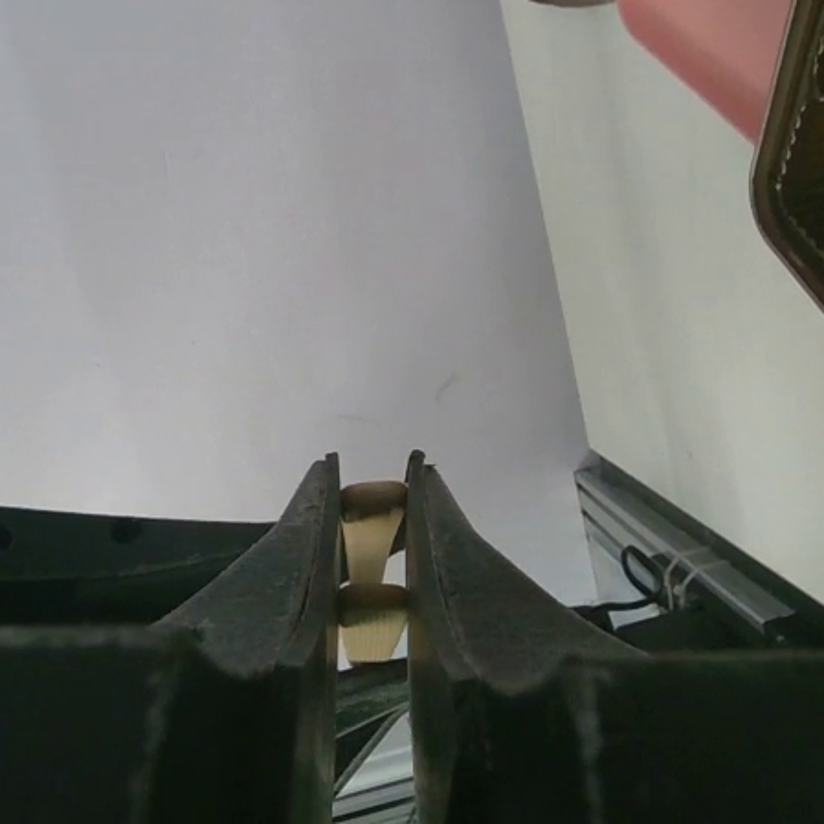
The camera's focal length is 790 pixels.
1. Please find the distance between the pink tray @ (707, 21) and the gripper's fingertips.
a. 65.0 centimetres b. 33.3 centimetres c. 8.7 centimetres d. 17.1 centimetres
b
